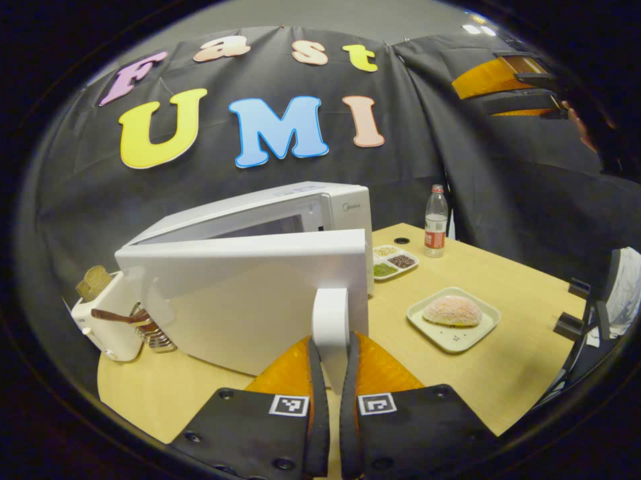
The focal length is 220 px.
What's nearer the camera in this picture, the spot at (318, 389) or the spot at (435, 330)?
The spot at (318, 389)
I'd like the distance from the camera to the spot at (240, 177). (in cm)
Approx. 66.1 cm
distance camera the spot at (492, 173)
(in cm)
Approx. 74.2 cm
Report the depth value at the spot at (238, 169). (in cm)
Approx. 64.8 cm
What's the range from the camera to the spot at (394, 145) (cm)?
Approx. 87.1 cm
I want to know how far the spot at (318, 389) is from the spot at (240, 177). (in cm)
Approx. 72.2 cm
